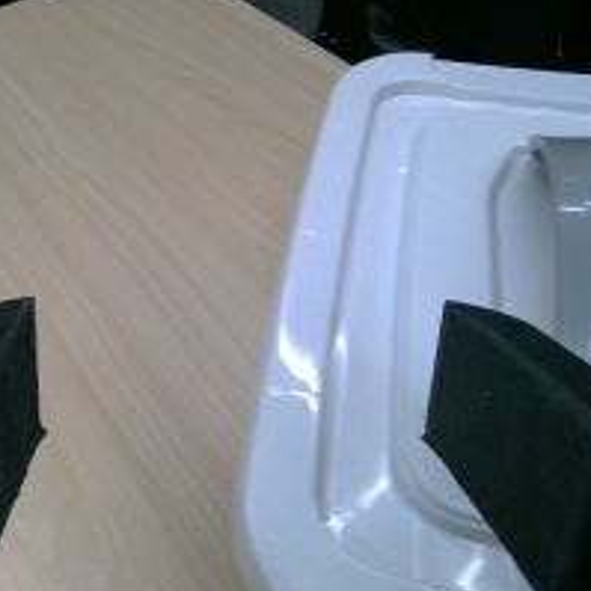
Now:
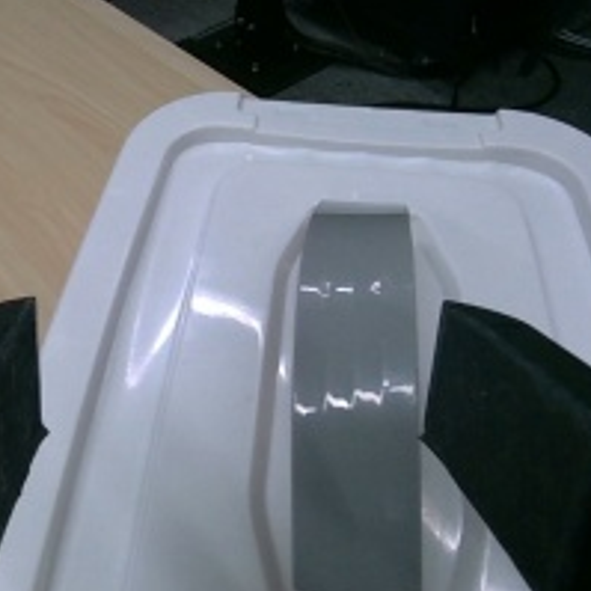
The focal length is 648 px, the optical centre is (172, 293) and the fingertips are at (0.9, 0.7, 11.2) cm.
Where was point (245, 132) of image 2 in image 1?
[439, 86]
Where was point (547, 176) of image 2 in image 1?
out of view
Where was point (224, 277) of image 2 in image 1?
[436, 211]
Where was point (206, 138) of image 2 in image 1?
[403, 90]
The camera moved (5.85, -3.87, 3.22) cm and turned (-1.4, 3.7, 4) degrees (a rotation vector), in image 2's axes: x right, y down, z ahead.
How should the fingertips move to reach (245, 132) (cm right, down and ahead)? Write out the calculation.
Same point in image 1: (439, 86)
Lens distortion: small
Without the rotation = (439, 86) rotated by (1.4, -3.7, -4) degrees = (378, 57)
Disparity in x = 378 − 245 = 133 px
Pixels from centre = 378 − 172 = 206 px
Depth = (focal length × move right − pixels from centre × move ahead) / disparity = (648 × 5.85 − 206 × 3.22) / 133 = (3790.8 − 663.32) / 133 = 3127.48 / 133 = 23.5 cm
Right of the camera = (x − centre x) × depth / focal length = (245 − 172) × 23.5 / 648 = 2.6 cm
Down from the camera = (y − centre y) × depth / focal length = (132 − 293) × 23.5 / 648 = -5.8 cm
From the fingertips = (right, down, depth) − fingertips = (2.6, -5.8, 23.5) − (0.9, 0.7, 11.2) = (1.7, -6.5, 12.3) cm
Between the fingers? no
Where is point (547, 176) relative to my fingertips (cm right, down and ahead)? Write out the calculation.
Same point in image 1: out of view, so can't triangulate
Depth by eye ≈ 21.4 cm
Right of the camera = (x − centre x) × depth / focal length = (547 − 172) × 21.4 / 648 = 12.4 cm
Down from the camera = (y − centre y) × depth / focal length = (176 − 293) × 21.4 / 648 = -3.9 cm
From the fingertips = (right, down, depth) − fingertips = (12.4, -3.9, 21.4) − (0.9, 0.7, 11.2) = (11.5, -4.6, 10.2) cm
Between the fingers? no
